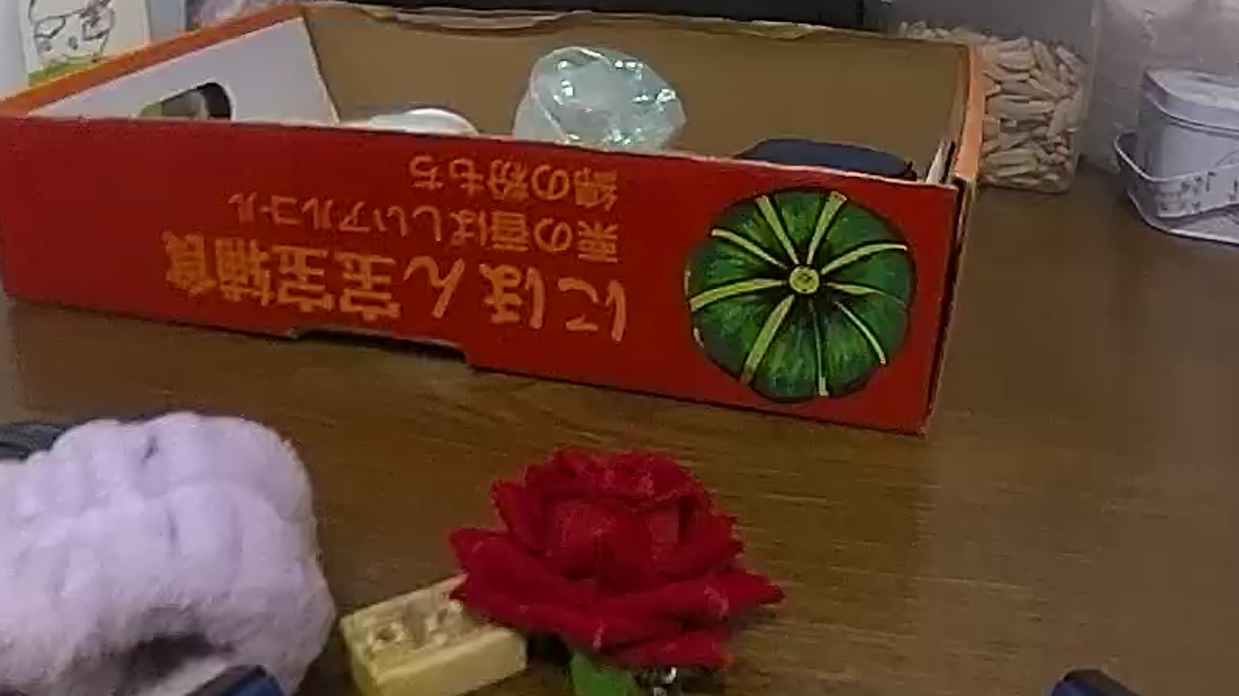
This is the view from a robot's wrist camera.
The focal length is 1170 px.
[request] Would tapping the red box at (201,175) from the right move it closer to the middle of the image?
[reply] no
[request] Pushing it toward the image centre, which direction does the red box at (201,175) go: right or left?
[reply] right
